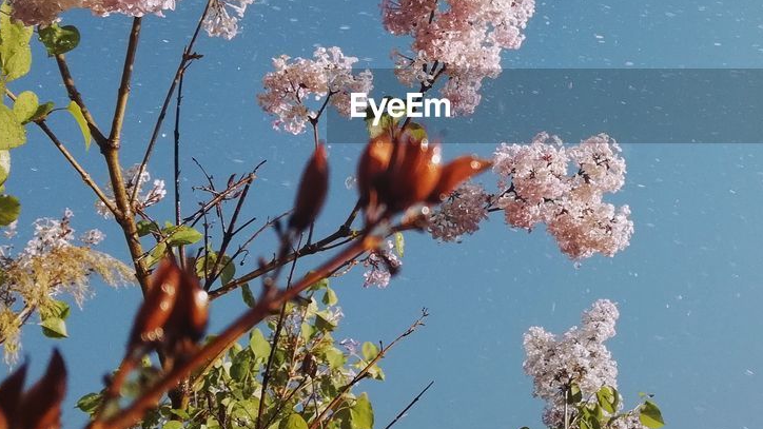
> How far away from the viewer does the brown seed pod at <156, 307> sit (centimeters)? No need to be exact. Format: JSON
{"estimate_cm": 19}
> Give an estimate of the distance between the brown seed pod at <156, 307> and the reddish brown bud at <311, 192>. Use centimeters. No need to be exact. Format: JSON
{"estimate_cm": 3}
